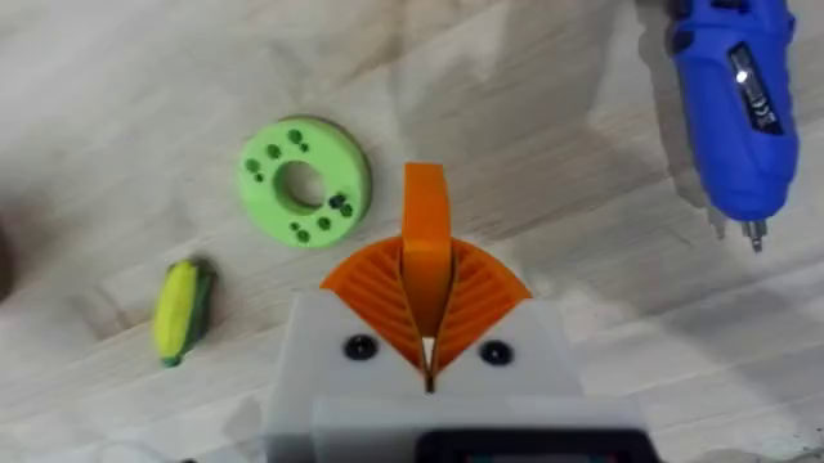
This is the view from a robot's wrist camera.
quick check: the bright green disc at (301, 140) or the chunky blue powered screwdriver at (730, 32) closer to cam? the chunky blue powered screwdriver
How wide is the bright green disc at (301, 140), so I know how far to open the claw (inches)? 3.5 in
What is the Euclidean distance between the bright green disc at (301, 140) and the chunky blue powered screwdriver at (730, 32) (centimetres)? 24.4 cm
